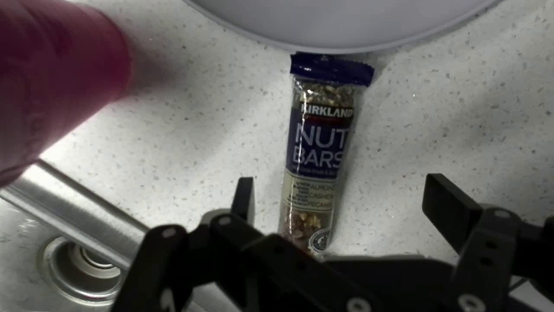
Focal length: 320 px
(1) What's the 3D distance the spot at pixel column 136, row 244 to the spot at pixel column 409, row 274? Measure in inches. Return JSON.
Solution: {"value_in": 8.1}
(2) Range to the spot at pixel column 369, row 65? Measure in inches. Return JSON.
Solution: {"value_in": 7.0}
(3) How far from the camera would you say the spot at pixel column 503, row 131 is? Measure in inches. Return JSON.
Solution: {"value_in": 7.9}
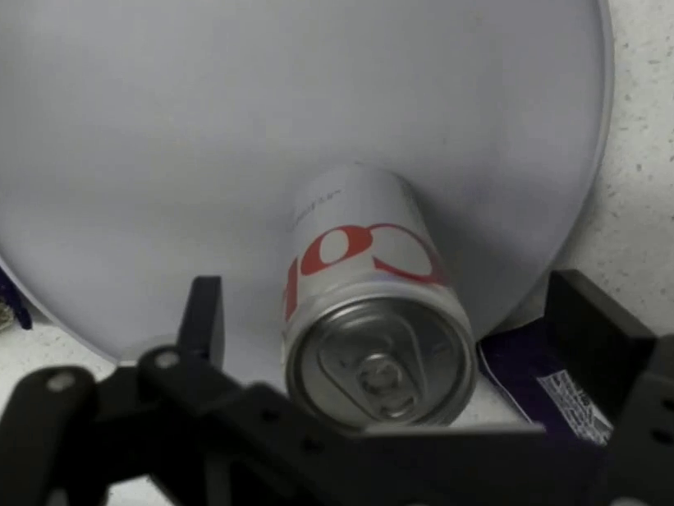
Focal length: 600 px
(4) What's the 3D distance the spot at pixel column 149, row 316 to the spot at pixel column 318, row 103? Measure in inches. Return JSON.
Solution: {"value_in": 5.1}
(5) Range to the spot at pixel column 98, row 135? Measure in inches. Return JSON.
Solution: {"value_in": 9.7}
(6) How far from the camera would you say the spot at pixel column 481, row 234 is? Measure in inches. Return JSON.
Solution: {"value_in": 10.5}
